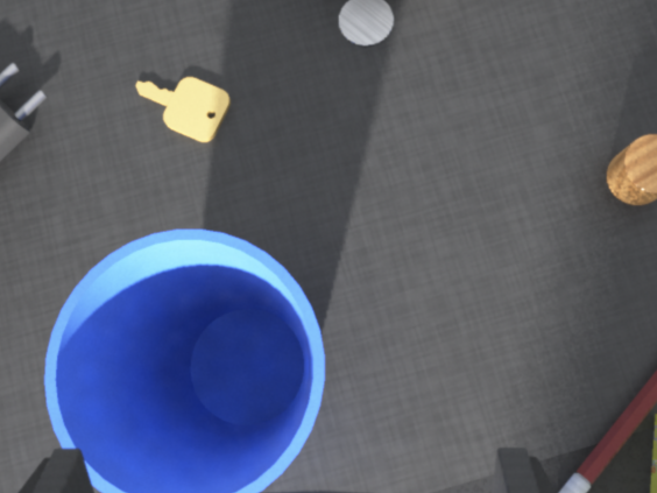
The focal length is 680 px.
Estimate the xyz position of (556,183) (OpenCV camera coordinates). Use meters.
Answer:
(0.098, -0.027, 0.292)

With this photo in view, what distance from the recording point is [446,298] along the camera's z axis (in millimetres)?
286

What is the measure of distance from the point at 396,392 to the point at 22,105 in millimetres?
213

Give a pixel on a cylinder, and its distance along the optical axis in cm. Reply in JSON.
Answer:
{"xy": [647, 169], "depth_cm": 26.9}

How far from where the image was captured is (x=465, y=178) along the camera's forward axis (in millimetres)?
294

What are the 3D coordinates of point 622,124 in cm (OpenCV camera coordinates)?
(12.8, -5.3, 29.4)

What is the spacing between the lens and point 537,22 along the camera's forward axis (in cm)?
30.4

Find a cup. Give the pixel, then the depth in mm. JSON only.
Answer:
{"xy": [185, 372], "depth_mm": 277}

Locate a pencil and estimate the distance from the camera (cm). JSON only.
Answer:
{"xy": [633, 416], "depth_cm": 26.7}

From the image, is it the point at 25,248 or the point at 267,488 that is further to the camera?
the point at 25,248

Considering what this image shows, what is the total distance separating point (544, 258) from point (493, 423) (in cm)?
7.2

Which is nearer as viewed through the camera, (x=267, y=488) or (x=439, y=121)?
(x=267, y=488)

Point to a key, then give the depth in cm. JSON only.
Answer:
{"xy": [190, 106], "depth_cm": 30.3}

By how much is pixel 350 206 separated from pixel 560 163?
93 millimetres

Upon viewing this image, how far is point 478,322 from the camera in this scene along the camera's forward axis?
283mm

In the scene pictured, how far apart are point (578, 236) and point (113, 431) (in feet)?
0.65

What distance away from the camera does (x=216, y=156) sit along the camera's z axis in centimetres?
30.2

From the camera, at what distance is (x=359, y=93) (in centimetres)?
30.3

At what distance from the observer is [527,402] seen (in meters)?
0.28

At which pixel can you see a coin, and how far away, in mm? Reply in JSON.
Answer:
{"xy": [366, 20], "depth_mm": 307}

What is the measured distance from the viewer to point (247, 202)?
298 millimetres
